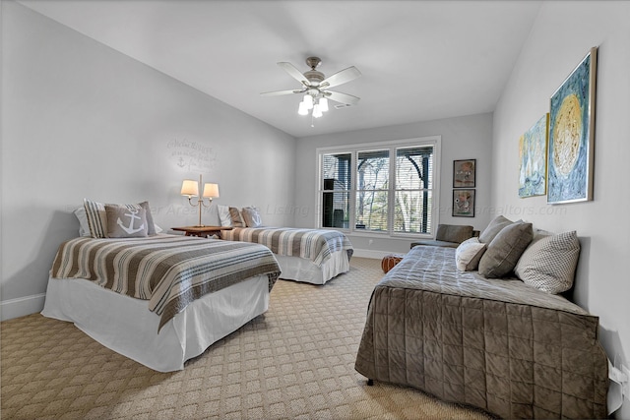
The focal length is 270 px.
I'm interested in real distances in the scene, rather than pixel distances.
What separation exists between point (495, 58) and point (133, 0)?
359cm

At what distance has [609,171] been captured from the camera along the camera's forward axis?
124 cm

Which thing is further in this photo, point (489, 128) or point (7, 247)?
point (489, 128)

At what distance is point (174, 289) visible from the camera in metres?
1.65

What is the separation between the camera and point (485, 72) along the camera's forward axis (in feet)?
10.9

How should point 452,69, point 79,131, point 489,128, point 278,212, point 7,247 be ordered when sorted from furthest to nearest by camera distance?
point 278,212
point 489,128
point 452,69
point 79,131
point 7,247

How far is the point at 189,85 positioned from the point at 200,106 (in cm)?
31

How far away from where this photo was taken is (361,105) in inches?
176

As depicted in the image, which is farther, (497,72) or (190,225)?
(190,225)

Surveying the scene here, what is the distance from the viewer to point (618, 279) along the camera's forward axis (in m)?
1.13

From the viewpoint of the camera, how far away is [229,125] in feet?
15.0

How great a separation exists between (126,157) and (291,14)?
7.89ft

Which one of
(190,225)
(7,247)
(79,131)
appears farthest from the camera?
(190,225)

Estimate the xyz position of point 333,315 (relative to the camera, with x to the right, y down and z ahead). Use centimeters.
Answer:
(17, 101, 262)

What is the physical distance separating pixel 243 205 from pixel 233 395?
3.73 metres

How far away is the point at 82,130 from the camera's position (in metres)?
2.76

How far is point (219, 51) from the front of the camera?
2977mm

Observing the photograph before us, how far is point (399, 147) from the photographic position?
545cm

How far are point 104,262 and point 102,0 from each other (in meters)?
2.19

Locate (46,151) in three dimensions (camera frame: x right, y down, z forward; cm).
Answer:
(-248, -54, 252)

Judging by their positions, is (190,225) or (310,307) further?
(190,225)

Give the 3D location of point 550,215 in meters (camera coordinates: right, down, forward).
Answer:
(1.72, 0.04, 1.98)

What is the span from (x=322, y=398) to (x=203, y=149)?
3708mm
